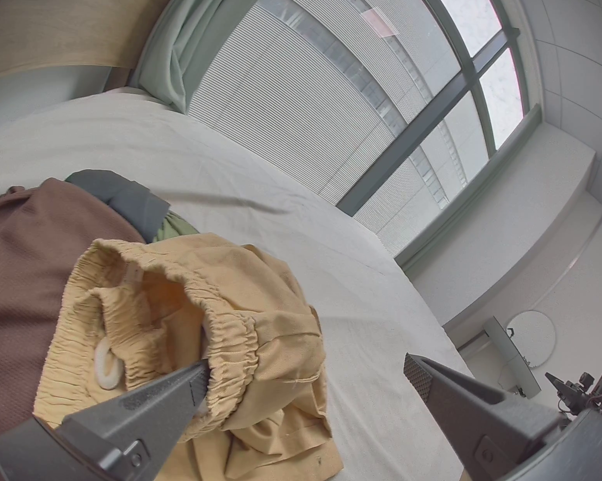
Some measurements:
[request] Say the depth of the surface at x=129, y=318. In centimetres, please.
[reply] 10.6 cm
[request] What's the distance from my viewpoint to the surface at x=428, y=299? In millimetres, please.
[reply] 1786 mm
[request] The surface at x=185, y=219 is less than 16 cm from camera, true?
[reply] no
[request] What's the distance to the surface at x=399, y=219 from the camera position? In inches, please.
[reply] 69.5 in
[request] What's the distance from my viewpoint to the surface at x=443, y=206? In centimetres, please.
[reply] 183.4 cm
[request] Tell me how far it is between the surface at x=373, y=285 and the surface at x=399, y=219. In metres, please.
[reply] 1.317 m
